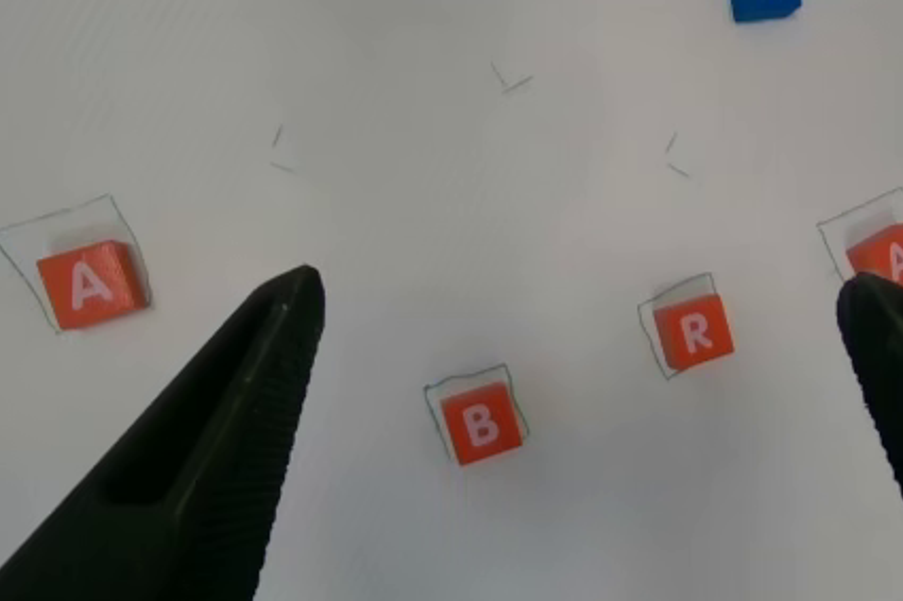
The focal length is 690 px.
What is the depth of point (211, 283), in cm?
29.7
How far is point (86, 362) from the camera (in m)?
0.288
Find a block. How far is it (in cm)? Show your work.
Pixel: (90, 277)
Edges: (80, 248), (103, 319)
Size in the image = √((103 - 80)² + (319 - 248)²) = 75 px
Actual size ≈ 3.0 cm
Depth = focal length · actual size / size in the image = 690 · 3.0 / 75 = 27.6 cm
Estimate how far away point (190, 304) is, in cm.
29.5
